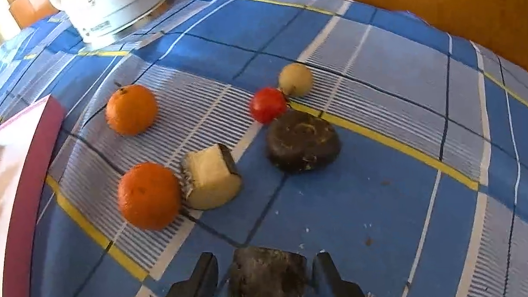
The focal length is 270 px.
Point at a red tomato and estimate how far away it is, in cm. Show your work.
Location: (268, 105)
Edges: (251, 116), (282, 93)
Size in pixels = √((282 - 251)² + (116 - 93)²) = 39 px
Real size ≈ 2.6 cm
Distance = focal length × real size / size in pixels = 270 × 2.6 / 39 = 18.0 cm
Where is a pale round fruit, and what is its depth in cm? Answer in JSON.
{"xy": [295, 80], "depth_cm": 17.9}
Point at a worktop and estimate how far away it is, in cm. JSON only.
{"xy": [401, 197], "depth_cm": 14.9}
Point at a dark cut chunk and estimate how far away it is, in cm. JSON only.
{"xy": [268, 282], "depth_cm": 10.5}
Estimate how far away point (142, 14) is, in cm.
27.0
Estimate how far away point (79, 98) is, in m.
0.228
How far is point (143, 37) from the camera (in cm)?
25.6
